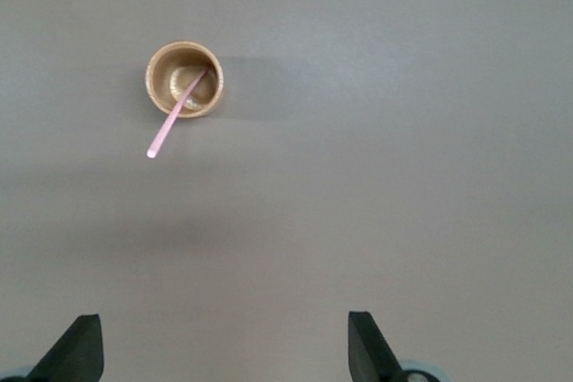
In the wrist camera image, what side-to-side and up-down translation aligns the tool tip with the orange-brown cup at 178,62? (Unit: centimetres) left 7.7 centimetres / up 14.4 centimetres
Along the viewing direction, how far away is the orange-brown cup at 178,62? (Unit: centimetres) about 52.1 centimetres
